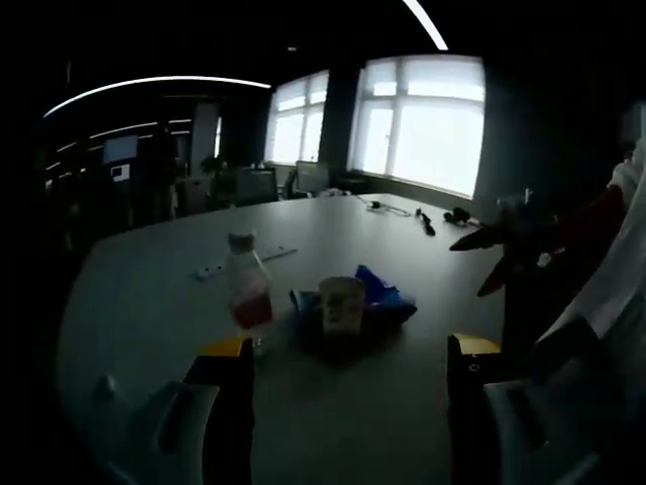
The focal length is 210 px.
Question: From this vantage point, how far off is the surface at (x=367, y=75)?
Answer: 2.31 m

Question: depth of the surface at (x=363, y=106) relative to the surface at (x=514, y=270), how much more
Answer: 2.26 m

Question: Which of the surface at (x=452, y=222) or the surface at (x=328, y=90) is the shorter distance from the camera?
Answer: the surface at (x=452, y=222)

